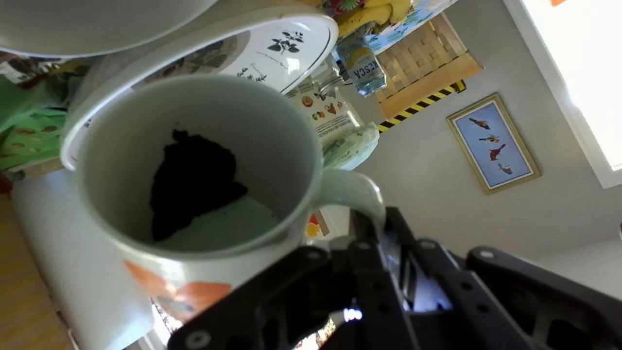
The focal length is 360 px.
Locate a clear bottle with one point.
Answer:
[362,68]

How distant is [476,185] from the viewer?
199.7 centimetres

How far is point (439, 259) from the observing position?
0.346 ft

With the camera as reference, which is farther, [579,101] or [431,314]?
[579,101]

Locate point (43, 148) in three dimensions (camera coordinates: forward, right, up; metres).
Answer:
(0.380, -0.286, 0.029)

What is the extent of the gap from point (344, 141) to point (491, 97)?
5.615ft

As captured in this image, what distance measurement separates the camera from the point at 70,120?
10.43 inches

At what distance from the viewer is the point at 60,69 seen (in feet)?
0.961

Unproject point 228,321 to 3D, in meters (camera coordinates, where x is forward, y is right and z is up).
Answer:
(0.086, -0.020, -0.035)

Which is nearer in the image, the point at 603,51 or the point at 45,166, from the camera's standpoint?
the point at 45,166

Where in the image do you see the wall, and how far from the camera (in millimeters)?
(413,184), 2108 millimeters

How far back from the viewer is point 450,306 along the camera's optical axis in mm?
89

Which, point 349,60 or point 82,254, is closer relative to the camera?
point 82,254

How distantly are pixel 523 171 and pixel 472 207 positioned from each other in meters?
0.318

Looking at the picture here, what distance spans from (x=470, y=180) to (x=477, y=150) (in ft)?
0.555

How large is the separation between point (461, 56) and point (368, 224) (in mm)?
1134

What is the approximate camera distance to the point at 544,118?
189.5 cm

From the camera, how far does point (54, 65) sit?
26.4 centimetres

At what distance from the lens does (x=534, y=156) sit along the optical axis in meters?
1.901
